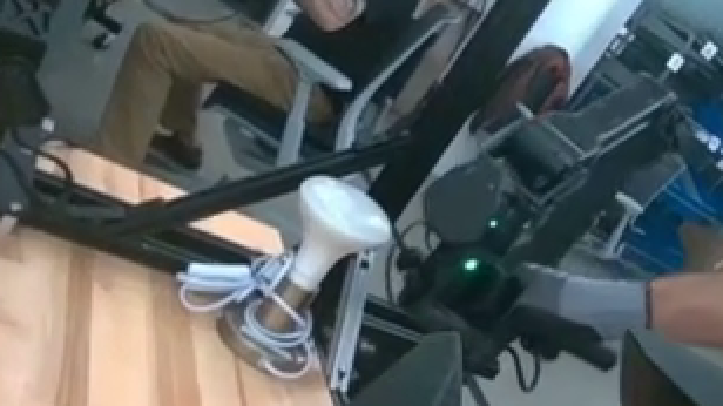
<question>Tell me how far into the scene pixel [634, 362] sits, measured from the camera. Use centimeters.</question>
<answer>Pixel [634, 362] sits about 10 cm away.</answer>
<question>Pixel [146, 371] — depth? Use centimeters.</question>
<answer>Roughly 64 cm from the viewpoint.</answer>
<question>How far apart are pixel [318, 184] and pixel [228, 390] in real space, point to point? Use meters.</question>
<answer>Looks like 0.20 m.</answer>
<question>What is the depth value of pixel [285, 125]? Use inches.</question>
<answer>About 96 in.</answer>
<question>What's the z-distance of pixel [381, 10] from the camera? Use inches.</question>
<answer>Depth: 93 in.</answer>
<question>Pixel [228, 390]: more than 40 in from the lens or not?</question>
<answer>no</answer>
